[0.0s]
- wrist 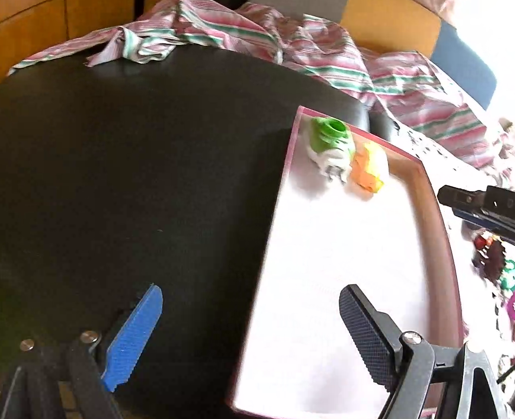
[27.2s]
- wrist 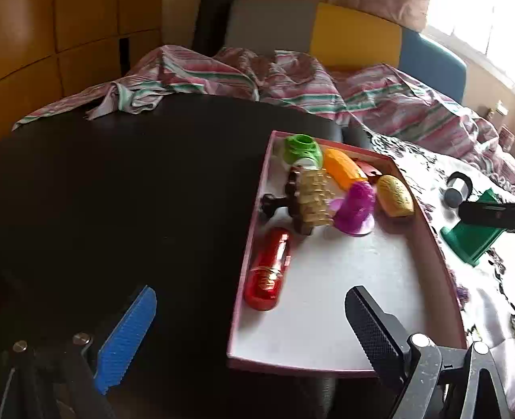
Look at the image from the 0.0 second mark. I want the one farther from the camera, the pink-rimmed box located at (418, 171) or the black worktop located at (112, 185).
pink-rimmed box

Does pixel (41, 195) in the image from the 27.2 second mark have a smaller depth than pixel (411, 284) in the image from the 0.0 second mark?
no

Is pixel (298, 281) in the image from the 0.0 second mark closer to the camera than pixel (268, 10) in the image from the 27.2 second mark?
yes

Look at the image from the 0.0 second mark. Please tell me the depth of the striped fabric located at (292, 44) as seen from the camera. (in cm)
57.2

